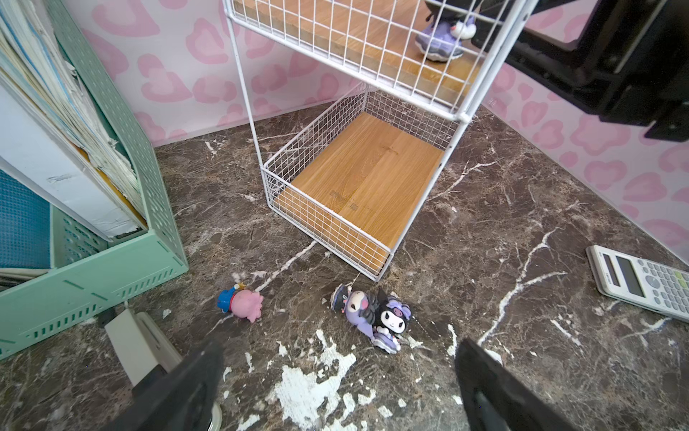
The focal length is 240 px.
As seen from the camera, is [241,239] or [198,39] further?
[198,39]

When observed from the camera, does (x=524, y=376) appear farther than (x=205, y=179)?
No

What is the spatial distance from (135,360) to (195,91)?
0.402m

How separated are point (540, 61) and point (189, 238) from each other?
400 mm

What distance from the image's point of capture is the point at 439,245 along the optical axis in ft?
1.233

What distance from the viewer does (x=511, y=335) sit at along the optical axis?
314 millimetres

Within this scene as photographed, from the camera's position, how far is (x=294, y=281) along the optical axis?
32.5cm

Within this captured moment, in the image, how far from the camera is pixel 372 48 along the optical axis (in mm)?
157

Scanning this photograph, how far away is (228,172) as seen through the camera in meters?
0.413

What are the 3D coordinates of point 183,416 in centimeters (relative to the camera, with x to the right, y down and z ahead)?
(-4.6, 5.7, 7.3)

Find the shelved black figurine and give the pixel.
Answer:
(442, 40)

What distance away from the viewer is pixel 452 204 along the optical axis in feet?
1.385

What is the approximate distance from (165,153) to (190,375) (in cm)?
45.8

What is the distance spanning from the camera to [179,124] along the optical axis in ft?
1.502

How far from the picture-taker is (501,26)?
11.2 centimetres

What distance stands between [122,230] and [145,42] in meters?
0.261

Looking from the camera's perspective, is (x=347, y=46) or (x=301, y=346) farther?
(x=301, y=346)

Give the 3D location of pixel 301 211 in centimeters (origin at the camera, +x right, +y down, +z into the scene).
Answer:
(-5.4, -0.4, 37.1)
